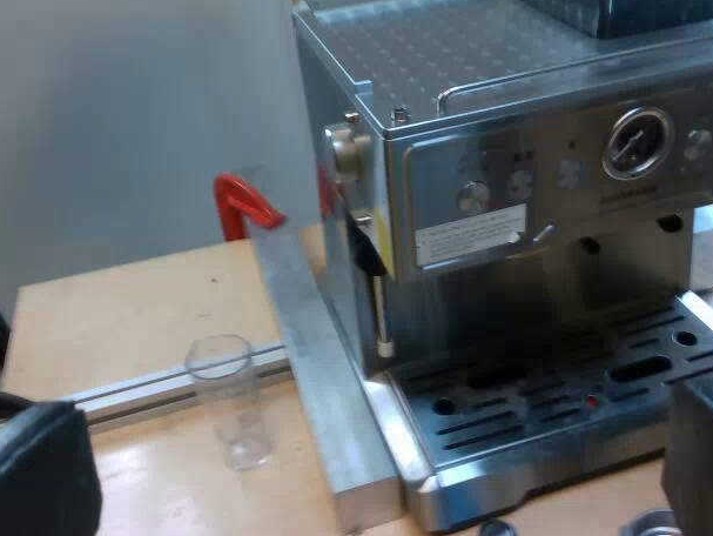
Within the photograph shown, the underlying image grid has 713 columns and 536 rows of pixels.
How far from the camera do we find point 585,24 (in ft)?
1.52

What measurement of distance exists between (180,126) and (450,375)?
73.6 cm

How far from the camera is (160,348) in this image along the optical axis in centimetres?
75.6

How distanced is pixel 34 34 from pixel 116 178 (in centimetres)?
24.0

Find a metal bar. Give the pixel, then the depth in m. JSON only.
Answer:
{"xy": [320, 382], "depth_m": 0.617}

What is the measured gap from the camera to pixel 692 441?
0.11 meters

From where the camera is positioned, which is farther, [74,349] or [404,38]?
[74,349]

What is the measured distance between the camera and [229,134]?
1.18 m

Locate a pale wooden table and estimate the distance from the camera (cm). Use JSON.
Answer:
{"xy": [132, 312], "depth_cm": 81.4}

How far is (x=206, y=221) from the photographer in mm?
1251

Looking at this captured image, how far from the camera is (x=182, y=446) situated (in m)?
0.64

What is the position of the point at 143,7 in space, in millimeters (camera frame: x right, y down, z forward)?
(-309, -378, 1056)

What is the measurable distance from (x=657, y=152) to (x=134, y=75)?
2.884 feet

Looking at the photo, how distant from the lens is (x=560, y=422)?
54.8 centimetres

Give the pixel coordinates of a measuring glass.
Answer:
[231, 400]

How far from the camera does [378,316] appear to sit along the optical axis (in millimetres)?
574

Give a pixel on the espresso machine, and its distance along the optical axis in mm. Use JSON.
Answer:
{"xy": [531, 218], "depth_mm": 427}

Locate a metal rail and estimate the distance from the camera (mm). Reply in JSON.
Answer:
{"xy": [155, 382], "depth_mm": 672}

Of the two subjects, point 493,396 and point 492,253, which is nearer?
point 492,253

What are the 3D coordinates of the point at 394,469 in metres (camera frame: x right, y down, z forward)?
(0.028, 0.152, 0.533)

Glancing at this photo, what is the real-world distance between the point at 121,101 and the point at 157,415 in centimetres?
62.0

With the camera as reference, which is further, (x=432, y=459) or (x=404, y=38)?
(x=432, y=459)
